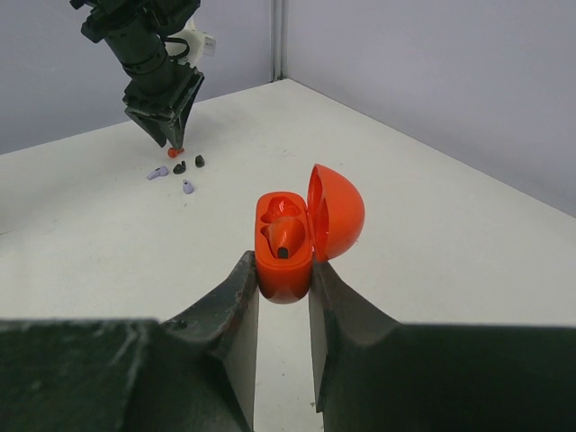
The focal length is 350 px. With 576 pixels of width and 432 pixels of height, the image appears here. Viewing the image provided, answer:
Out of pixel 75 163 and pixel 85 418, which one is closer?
pixel 85 418

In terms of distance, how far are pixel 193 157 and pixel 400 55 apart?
0.42 metres

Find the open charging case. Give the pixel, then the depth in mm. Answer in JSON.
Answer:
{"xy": [297, 226], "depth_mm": 126}

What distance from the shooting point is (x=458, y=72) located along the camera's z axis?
1.871 feet

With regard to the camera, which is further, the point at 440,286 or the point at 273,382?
the point at 440,286

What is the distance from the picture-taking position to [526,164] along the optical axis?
546 mm

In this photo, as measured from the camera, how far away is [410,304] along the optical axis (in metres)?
0.38

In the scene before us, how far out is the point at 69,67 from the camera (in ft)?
2.06

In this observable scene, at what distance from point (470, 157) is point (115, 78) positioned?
68.7 cm

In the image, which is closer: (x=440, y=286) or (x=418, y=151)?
(x=440, y=286)

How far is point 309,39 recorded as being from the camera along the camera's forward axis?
0.80m

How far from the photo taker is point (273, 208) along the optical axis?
14.3 cm

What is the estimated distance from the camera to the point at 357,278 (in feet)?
1.31

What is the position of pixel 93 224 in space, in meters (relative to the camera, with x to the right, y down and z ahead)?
(-0.252, 0.008, 0.447)

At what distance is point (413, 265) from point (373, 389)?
39.0 cm

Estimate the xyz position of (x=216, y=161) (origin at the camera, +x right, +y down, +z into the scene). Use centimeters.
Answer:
(-11.8, -9.2, 56.8)

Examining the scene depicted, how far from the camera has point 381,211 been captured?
1.617 feet

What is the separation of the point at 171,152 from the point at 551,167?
0.59 m
